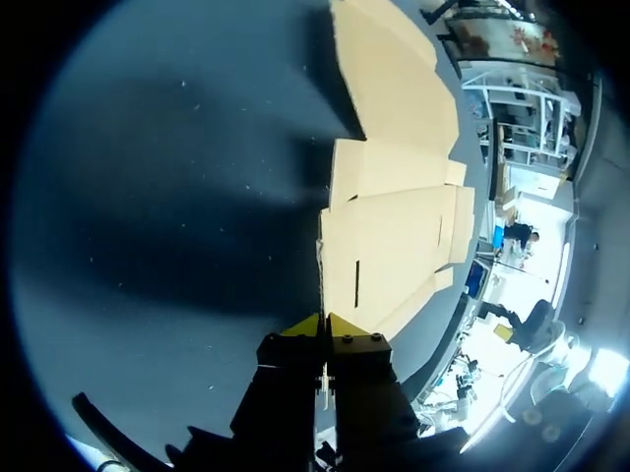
Camera distance of the point at (x=323, y=300)? Use a full sentence.
Answer:
The point at (x=323, y=300) sits 132 mm from the camera.
distance from camera to the box located at (x=394, y=247)? Use a full sentence.
Answer:
From the lens, the box located at (x=394, y=247) is about 182 mm away.
Report the depth value at the point at (x=257, y=286). Use a full sentence.
Answer:
The distance between the lens and the point at (x=257, y=286) is 110 mm.
Guess how far the point at (x=357, y=261) is from the lens. Use a full sentence.
Answer:
Seen from the camera, the point at (x=357, y=261) lies at a depth of 150 mm.
In terms of distance to the camera, which is greater: the point at (x=264, y=333) or the point at (x=472, y=186)? Use a full sentence.
Answer:
Measured from the camera, the farther of the point at (x=264, y=333) and the point at (x=472, y=186) is the point at (x=472, y=186).
What distance is the point at (x=496, y=287) from the camera at? Use a full sentence.
Answer:
The depth at the point at (x=496, y=287) is 3056 mm.
Say the depth of the point at (x=148, y=280). Use a full sentence.
Answer:
The depth at the point at (x=148, y=280) is 70 mm.
